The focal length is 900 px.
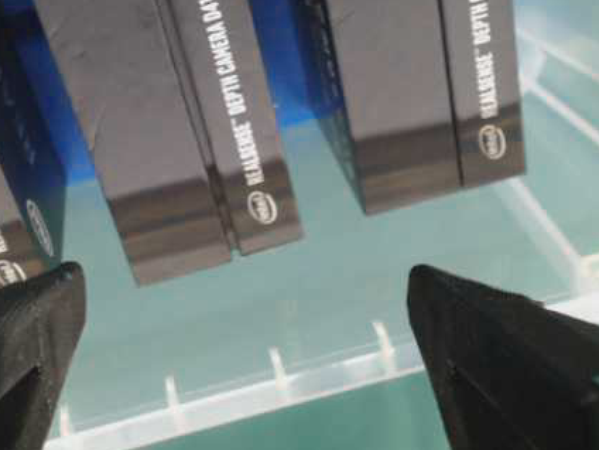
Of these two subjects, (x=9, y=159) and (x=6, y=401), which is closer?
(x=6, y=401)

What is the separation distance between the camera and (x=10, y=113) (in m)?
0.285

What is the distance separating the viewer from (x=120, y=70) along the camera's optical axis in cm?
24.5

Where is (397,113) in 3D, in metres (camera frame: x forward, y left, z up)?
(0.268, -0.029, 0.033)

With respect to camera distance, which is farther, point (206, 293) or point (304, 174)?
point (304, 174)

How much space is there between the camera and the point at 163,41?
0.244m

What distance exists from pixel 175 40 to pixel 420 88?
7.2 cm

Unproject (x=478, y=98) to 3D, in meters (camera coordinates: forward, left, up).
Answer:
(0.270, -0.052, 0.037)

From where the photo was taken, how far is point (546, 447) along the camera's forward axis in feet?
0.368

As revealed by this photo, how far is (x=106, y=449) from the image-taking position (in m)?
0.242

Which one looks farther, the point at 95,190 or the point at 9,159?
the point at 95,190

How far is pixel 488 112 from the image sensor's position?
27.3cm

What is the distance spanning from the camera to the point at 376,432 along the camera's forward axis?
47.8 centimetres

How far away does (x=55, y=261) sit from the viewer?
0.286 m

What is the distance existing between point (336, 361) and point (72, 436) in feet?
0.244

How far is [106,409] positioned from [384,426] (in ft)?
0.852

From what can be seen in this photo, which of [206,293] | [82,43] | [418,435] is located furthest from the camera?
[418,435]

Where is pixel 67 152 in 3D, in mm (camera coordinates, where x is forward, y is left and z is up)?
(348, 91, 29)

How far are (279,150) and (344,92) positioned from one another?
2.5 centimetres

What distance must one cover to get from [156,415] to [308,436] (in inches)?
9.54

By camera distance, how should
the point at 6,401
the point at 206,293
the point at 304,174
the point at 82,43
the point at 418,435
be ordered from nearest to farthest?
the point at 6,401 → the point at 82,43 → the point at 206,293 → the point at 304,174 → the point at 418,435

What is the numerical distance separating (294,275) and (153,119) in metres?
0.068

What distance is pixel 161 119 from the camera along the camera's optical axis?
0.254 m
